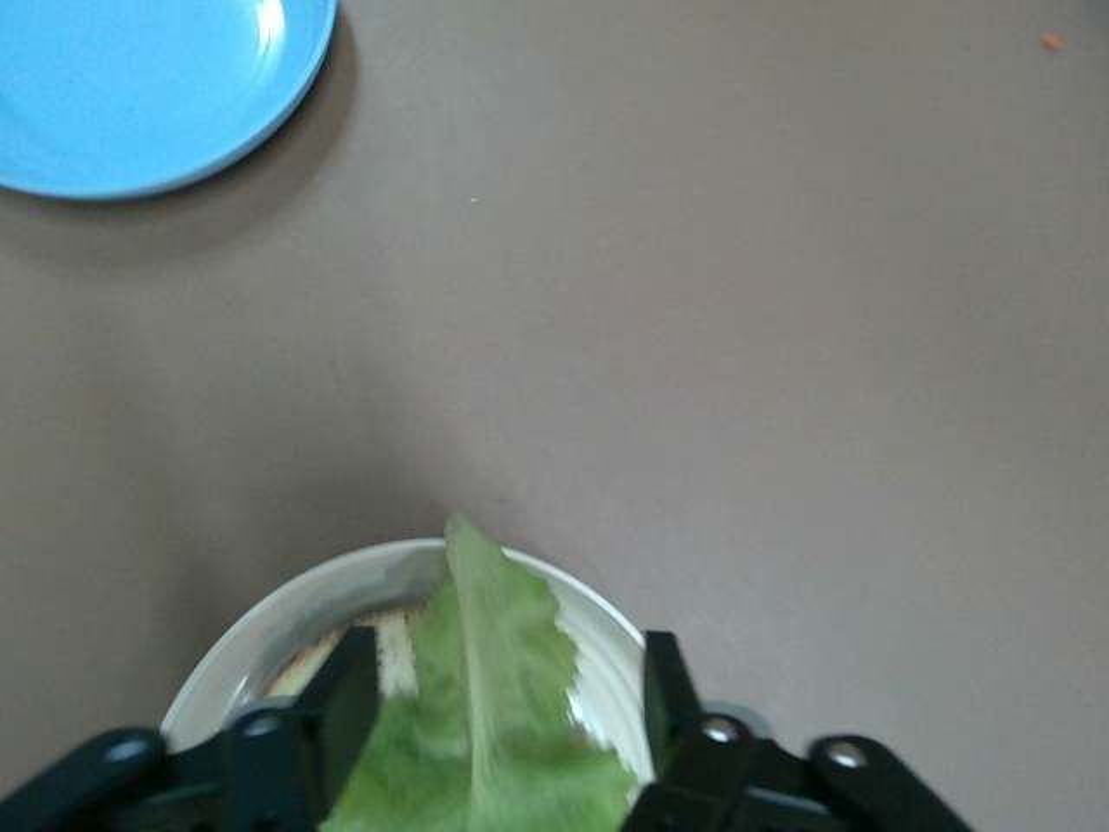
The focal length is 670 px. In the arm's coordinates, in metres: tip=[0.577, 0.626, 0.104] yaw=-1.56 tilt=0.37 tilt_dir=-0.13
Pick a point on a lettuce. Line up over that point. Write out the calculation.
Lettuce: pixel (494, 695)
Spot straight below the gripper: (515, 646)
Gap right in the image ~ -0.006 m
Gap up in the image ~ -0.014 m
Image right, in the arm's axes = (cos(yaw), sin(yaw)) = (cos(-1.56), sin(-1.56)) = (0.011, -1.000)
Image up, in the arm's axes = (-sin(yaw), cos(yaw)) = (1.000, 0.011)
Move = gap right * image right + gap up * image up = -0.006 * (0.011, -1.000) + (-0.014) * (1.000, 0.011) = (-0.014, 0.006) m
New position = tip + move = (0.577, 0.626) + (-0.014, 0.006) = (0.563, 0.632) m
Distance to move = sqrt((-0.014)**2 + 0.006**2) = 0.015 m
Lined up already (within 0.02 m)? 0.015 < 0.02, so yes
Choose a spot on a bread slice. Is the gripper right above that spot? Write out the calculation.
Bread slice: pixel (395, 652)
Spot straight below the gripper: (515, 646)
Gap right in the image ~ -0.044 m
Gap up in the image ~ -0.005 m
Image right, in the arm's axes = (cos(yaw), sin(yaw)) = (cos(-1.56), sin(-1.56)) = (0.011, -1.000)
Image up, in the arm's axes = (-sin(yaw), cos(yaw)) = (1.000, 0.011)
Move = gap right * image right + gap up * image up = -0.044 * (0.011, -1.000) + (-0.005) * (1.000, 0.011) = (-0.005, 0.044) m
New position = tip + move = (0.577, 0.626) + (-0.005, 0.044) = (0.572, 0.670) m
Distance to move = sqrt((-0.005)**2 + 0.044**2) = 0.044 m
Lined up (within 0.02 m)? 0.044 >= 0.02, so no
